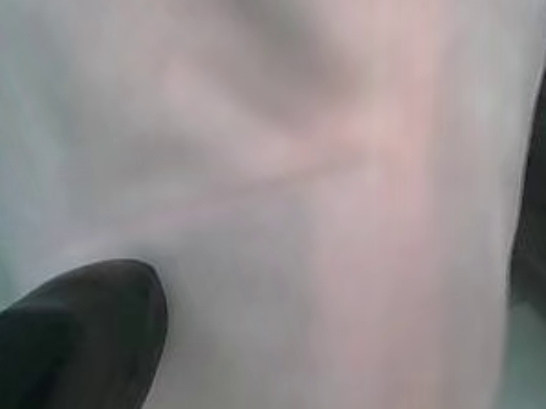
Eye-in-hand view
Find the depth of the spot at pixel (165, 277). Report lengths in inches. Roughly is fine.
4 inches.
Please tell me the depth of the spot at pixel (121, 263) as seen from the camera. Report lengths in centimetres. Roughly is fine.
10 centimetres.
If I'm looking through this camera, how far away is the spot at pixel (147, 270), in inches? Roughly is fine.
4 inches.
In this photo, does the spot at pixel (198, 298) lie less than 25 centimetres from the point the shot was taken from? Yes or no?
Yes.
